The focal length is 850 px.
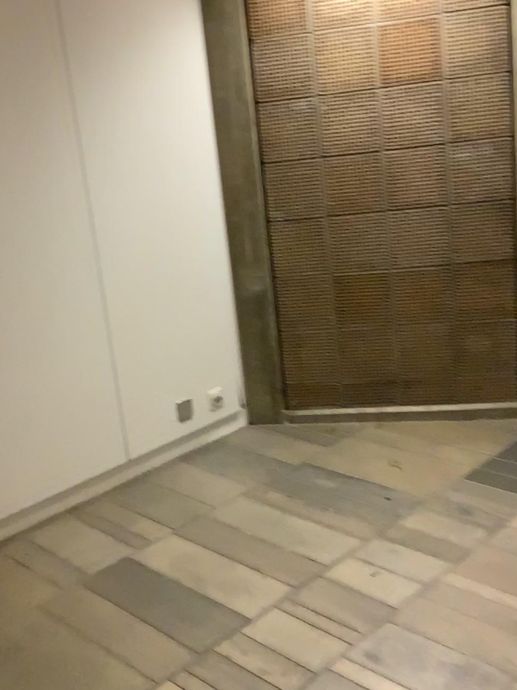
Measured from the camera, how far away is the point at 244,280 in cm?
379

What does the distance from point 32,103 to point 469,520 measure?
2112mm

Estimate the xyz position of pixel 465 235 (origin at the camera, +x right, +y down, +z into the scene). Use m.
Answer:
(0.87, -0.46, 3.62)

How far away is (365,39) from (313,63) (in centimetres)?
23

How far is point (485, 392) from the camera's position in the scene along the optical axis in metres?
3.79

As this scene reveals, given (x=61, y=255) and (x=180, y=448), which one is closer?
(x=61, y=255)

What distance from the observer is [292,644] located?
2402 mm

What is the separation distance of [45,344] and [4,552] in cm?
76

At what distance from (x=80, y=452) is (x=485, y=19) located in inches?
91.7

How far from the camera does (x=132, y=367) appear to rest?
3472 mm

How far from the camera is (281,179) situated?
144 inches

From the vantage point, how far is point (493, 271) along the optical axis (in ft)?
12.0

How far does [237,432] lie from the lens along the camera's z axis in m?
3.90

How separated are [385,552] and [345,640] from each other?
19.2 inches

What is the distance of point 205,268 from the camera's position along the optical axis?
3667mm

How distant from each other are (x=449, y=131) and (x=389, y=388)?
114 cm

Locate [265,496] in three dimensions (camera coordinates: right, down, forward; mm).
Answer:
(24, 580, 3305)

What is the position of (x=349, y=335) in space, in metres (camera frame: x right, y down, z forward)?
(0.40, -0.04, 3.82)

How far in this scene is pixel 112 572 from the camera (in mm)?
2838
